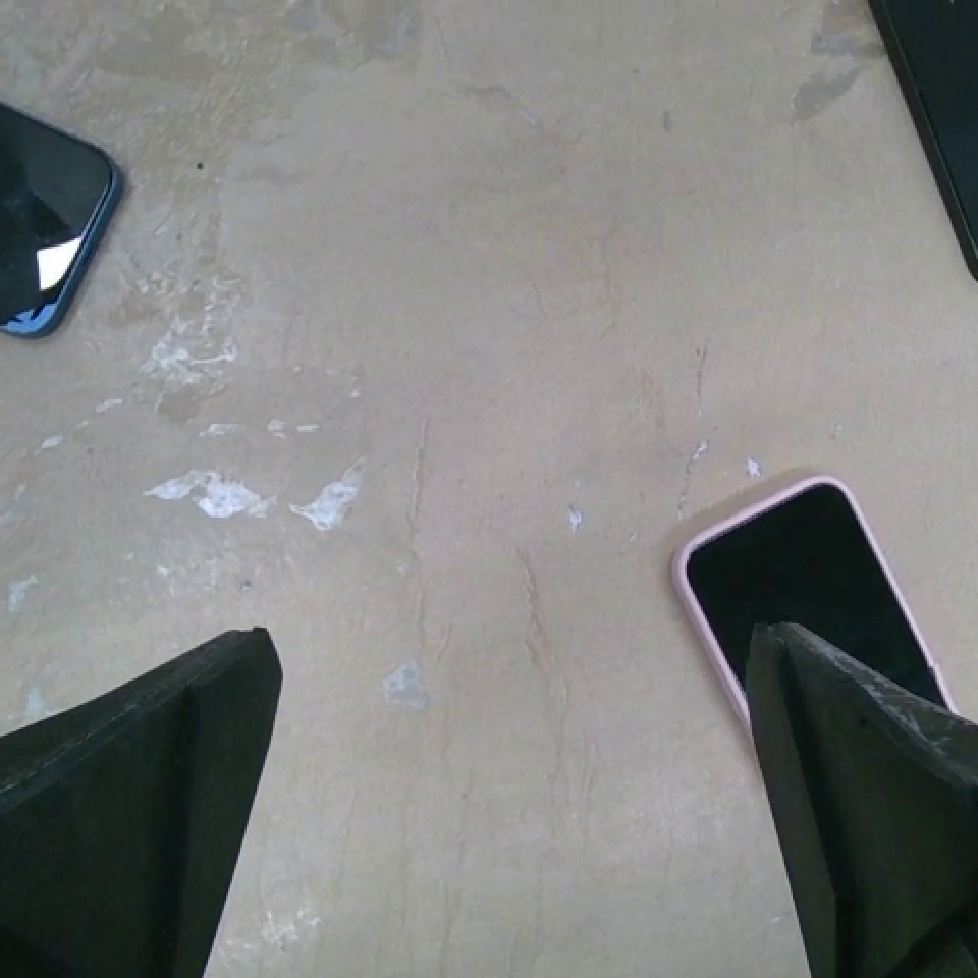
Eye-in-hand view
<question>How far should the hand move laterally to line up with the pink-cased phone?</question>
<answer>Right 8.6 cm</answer>
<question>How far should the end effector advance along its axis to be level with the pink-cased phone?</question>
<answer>13.6 cm</answer>
